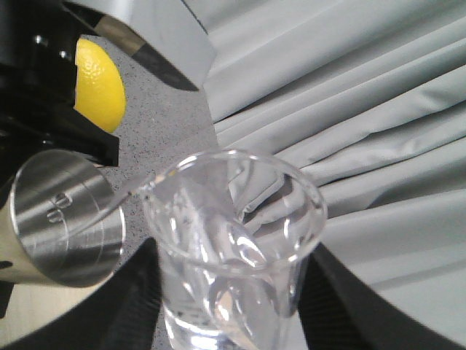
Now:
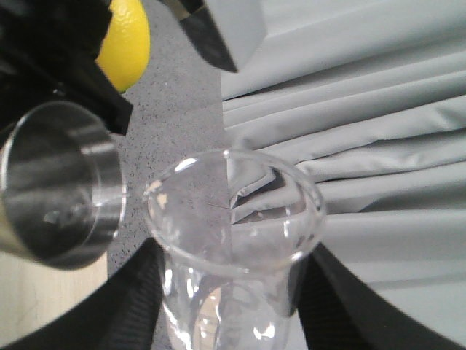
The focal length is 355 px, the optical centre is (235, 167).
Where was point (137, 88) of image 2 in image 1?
[125, 130]
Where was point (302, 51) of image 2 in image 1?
[281, 61]
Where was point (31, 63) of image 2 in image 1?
moved
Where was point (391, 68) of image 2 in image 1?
[370, 61]
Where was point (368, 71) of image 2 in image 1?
[349, 68]
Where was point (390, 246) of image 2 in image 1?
[405, 236]
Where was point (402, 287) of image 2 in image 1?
[425, 276]
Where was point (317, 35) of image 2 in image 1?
[292, 43]
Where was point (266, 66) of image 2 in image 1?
[249, 82]
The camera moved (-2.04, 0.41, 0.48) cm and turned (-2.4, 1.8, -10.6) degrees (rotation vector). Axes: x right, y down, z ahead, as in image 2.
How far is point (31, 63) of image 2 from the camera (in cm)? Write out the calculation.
In image 1: it moved, so can't triangulate
Depth: about 12.6 cm
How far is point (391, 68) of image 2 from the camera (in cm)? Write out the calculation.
In image 1: (370, 61)
Lens distortion: small
Corrected for the turn = (370, 61) rotated by (2.4, -1.8, 10.6) degrees = (377, 72)
Disparity in x = 377 - 391 = -14 px
Pixels from centre = 377 - 235 = 142 px
Depth = (focal length * move right - pixels from centre * move ahead) / disparity = (355 * (-2.04) - 142 * 0.48) / (-14) = (-724.2 - 68.16) / (-14) = -792.36 / (-14) = 56.6 cm
